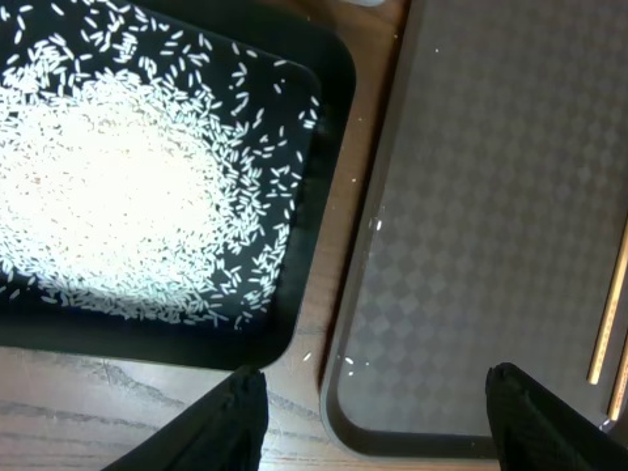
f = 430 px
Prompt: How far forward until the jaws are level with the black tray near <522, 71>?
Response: 25.4 centimeters

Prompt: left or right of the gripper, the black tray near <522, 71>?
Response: right

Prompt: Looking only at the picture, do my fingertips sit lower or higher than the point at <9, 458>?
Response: higher

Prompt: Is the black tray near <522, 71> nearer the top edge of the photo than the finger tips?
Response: yes

